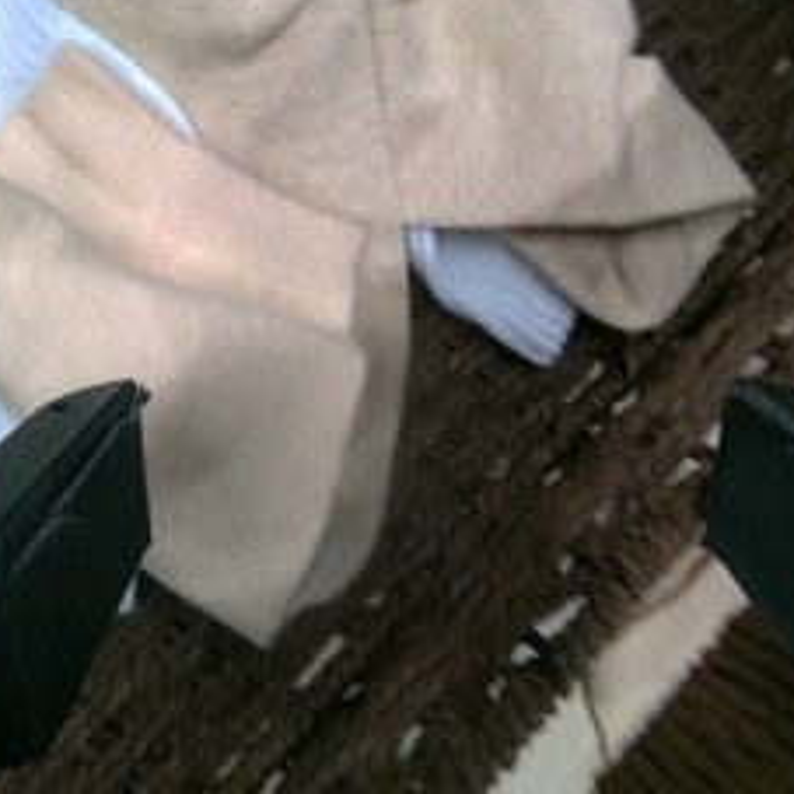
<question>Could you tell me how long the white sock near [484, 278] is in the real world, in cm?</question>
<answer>about 4.6 centimetres</answer>
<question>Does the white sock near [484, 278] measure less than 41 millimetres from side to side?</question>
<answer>yep</answer>
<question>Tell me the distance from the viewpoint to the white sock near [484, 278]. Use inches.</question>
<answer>about 7.1 inches</answer>
